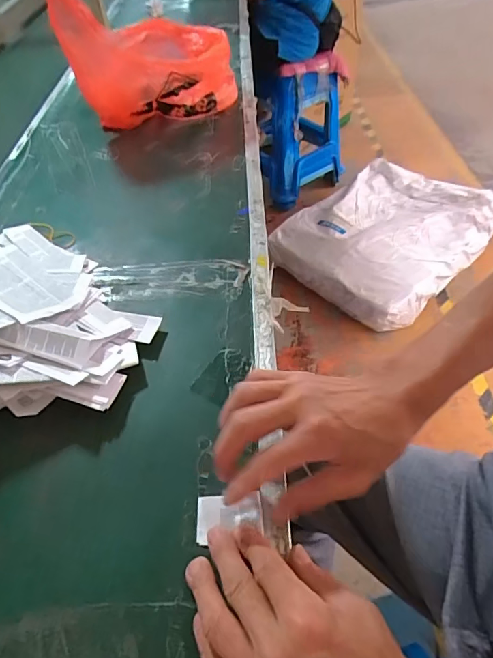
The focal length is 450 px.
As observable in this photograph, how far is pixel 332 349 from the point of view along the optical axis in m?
1.378

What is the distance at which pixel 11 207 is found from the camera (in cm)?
63.2

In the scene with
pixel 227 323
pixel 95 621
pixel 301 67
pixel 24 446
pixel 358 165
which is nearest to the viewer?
pixel 95 621

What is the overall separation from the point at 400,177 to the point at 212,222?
137.3cm

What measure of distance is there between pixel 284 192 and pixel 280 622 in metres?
1.674

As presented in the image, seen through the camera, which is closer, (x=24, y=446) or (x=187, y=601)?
(x=187, y=601)

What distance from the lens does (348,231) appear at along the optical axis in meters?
1.428

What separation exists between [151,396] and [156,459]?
0.060 m

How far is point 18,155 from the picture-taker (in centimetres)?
73.0

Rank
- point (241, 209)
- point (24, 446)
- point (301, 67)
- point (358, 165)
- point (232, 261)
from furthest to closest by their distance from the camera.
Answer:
point (358, 165)
point (301, 67)
point (241, 209)
point (232, 261)
point (24, 446)

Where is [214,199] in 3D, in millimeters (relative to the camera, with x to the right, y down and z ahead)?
(-45, -183, 630)

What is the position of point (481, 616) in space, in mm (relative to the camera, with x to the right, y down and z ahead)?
(208, 253, 410)

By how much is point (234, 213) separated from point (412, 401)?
14.43 inches

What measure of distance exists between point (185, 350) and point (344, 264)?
959 mm

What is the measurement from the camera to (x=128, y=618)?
0.306 metres

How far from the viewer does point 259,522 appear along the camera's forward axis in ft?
1.109

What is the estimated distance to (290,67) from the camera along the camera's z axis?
1.509m

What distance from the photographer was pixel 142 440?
394 mm

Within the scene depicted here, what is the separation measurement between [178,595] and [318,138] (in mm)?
1975

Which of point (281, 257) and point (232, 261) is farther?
point (281, 257)

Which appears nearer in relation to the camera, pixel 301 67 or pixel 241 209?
pixel 241 209

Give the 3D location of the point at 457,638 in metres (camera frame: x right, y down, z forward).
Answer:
(0.178, 0.260, 0.391)

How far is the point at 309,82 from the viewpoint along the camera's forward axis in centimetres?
157.0
